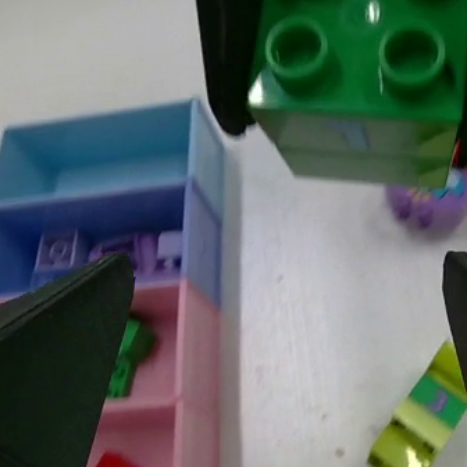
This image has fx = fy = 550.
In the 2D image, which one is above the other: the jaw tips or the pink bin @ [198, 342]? The jaw tips appear above the pink bin @ [198, 342] in the 2D image.
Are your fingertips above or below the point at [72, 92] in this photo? The fingertips appear below the point at [72, 92] in the photo.
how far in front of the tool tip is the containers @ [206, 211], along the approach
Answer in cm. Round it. Approximately 17 cm.
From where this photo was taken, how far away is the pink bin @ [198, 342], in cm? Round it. It's 36 cm away.
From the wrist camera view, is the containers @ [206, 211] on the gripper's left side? yep
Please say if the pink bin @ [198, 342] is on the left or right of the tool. Going by the photo, left.
